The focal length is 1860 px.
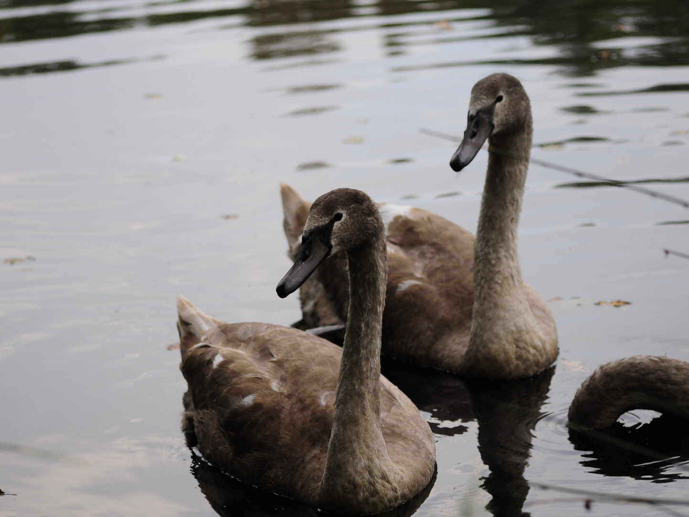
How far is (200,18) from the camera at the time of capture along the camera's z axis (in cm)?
4406

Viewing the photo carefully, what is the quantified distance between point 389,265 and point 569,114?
36.1 ft

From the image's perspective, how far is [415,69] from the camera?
32.5 m

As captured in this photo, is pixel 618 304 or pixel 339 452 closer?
pixel 339 452

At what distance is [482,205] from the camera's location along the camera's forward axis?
14836 mm

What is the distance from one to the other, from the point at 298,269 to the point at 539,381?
4583 millimetres

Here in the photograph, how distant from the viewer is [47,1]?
49.9 metres

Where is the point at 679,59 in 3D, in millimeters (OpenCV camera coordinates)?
(5557, -3301, 30851)

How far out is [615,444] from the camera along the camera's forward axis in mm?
12027

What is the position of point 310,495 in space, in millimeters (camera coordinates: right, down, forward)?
(-202, 1399, 10978)

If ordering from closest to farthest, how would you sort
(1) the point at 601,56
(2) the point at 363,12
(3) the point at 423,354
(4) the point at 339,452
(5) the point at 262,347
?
(4) the point at 339,452 < (5) the point at 262,347 < (3) the point at 423,354 < (1) the point at 601,56 < (2) the point at 363,12

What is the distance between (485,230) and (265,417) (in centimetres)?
380

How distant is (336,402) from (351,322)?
47 centimetres

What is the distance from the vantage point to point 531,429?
12702mm

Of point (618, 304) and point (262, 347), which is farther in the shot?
point (618, 304)

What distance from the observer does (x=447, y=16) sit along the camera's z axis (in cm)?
4077

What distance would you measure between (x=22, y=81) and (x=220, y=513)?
2412 cm

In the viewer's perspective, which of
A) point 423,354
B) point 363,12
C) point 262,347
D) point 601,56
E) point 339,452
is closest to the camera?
point 339,452

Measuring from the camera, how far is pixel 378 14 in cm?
4296

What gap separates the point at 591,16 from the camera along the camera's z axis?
3906 centimetres

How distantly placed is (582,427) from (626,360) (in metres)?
0.66

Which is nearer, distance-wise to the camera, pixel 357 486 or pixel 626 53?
pixel 357 486

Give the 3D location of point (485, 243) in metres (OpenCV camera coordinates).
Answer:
(1.12, -0.12, 14.71)
